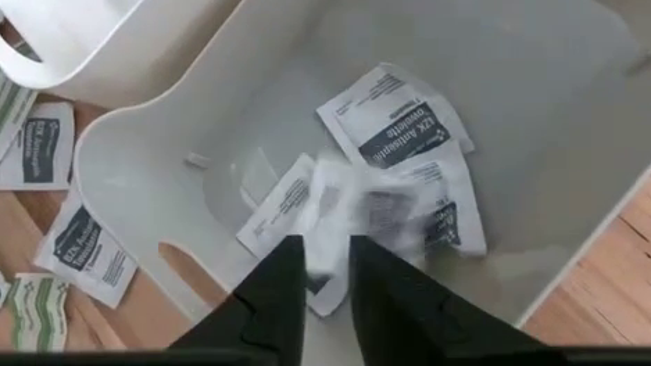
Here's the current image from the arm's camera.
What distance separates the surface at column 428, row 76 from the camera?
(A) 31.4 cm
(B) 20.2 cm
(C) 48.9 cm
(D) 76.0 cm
B
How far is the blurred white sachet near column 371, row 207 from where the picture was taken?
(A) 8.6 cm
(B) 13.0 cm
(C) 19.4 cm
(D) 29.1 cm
C
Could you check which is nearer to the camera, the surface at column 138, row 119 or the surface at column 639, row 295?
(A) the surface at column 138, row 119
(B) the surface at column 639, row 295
A
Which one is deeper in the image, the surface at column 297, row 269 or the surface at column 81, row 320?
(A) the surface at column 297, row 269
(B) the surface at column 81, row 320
B
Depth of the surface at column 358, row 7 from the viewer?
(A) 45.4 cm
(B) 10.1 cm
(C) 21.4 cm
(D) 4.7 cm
C
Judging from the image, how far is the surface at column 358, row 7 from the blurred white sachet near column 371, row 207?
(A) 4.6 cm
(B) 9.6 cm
B
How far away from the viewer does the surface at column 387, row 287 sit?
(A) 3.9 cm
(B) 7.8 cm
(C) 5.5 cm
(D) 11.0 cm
B
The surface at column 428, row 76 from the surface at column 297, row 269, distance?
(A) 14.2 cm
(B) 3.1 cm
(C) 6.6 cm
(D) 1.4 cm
A
